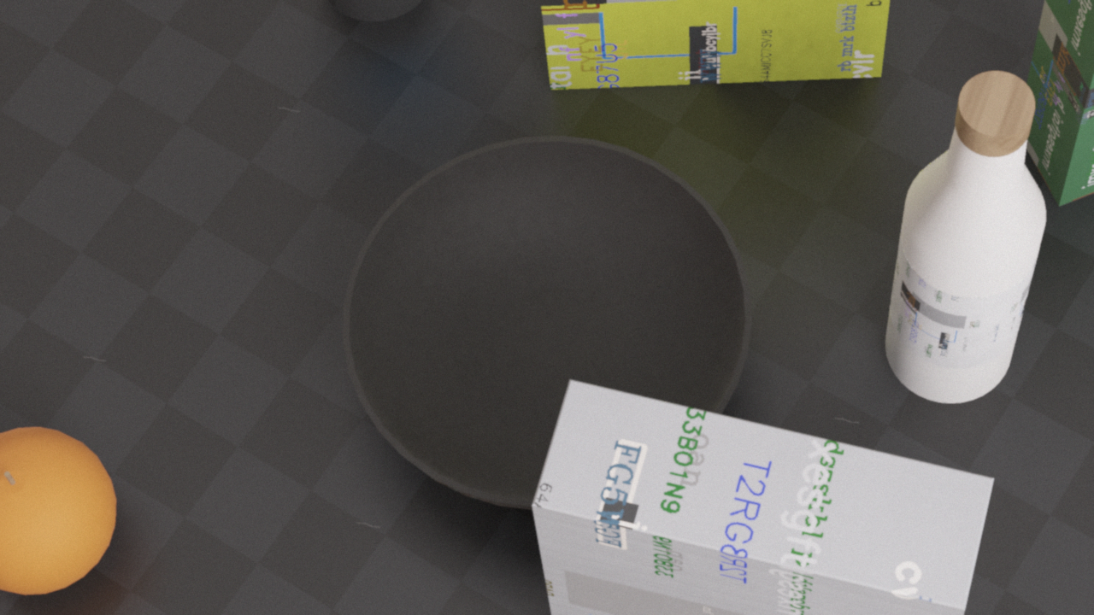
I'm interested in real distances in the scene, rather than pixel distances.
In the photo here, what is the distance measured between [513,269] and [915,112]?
0.715ft

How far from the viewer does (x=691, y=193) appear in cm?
120.3

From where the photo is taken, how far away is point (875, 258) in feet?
4.079

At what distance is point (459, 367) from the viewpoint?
4.022 ft

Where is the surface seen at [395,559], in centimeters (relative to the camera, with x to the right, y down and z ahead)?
(-7.1, 11.7, 119.1)

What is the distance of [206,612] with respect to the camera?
1185 millimetres

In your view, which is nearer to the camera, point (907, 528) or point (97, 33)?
point (907, 528)

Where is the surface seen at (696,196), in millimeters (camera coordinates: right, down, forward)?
(71, -52, 1202)

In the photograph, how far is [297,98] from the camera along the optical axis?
4.269ft

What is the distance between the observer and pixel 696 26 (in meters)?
1.241

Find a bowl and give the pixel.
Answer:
(538, 305)

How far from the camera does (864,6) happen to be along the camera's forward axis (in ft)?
4.022

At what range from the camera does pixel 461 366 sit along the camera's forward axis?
4.023 ft

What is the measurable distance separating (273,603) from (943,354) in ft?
1.078

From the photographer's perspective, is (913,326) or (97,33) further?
(97,33)

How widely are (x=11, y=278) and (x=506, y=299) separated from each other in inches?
9.73

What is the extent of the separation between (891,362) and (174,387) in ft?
1.129

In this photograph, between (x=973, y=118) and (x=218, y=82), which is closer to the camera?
(x=973, y=118)
